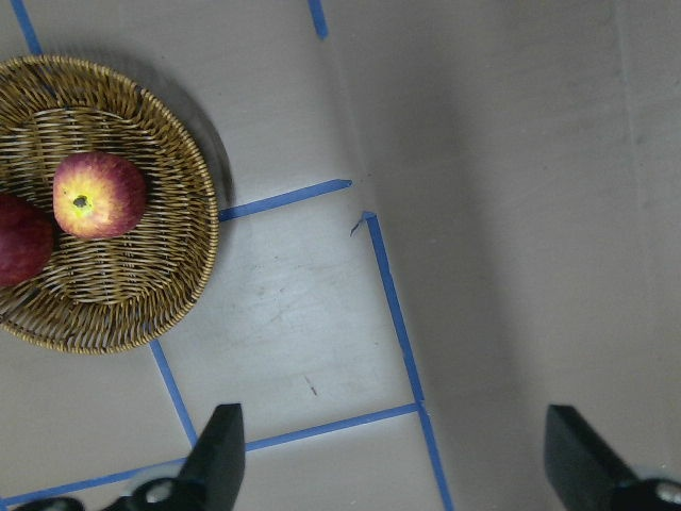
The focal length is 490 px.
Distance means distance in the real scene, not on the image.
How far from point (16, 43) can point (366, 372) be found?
1.404 feet

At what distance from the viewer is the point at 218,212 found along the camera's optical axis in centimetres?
45.1

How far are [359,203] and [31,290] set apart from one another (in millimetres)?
317

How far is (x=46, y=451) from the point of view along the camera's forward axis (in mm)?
513

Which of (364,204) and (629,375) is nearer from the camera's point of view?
(364,204)

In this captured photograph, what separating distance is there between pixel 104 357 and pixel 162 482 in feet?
1.42

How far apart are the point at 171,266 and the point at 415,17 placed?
30.7 cm

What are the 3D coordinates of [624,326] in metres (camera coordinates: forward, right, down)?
(0.475, 0.269, 0.069)

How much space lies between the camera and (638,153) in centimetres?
43.4

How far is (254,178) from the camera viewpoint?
442 millimetres

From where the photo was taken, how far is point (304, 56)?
1.364ft

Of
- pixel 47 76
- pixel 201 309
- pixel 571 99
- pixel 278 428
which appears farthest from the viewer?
pixel 278 428

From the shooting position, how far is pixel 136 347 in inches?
19.08

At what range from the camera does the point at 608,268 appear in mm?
460

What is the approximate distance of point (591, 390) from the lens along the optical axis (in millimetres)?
492

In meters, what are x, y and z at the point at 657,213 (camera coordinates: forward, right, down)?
(0.447, 0.284, -0.037)

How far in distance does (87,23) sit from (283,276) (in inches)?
10.66

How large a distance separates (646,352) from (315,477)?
358 millimetres

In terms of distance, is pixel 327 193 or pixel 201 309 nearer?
pixel 327 193

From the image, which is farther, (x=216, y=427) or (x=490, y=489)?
(x=490, y=489)

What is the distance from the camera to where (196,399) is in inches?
19.64

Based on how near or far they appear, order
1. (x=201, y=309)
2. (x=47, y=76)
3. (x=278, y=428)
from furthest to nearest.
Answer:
1. (x=278, y=428)
2. (x=201, y=309)
3. (x=47, y=76)

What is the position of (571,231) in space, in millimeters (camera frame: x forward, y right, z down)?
(452, 208, -21)
